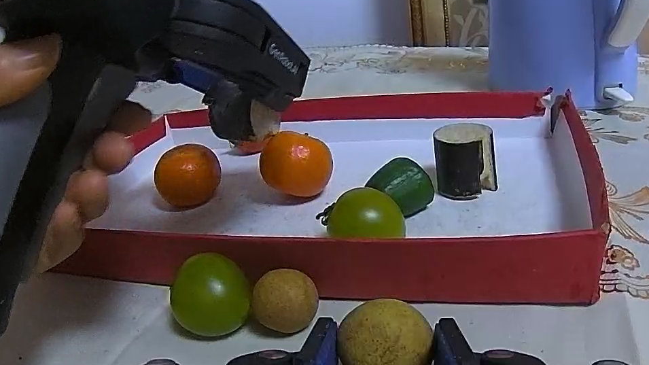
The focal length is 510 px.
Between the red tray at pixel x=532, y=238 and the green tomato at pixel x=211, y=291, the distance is 12 centimeters.
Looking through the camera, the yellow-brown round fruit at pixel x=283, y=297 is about 19 centimeters away.
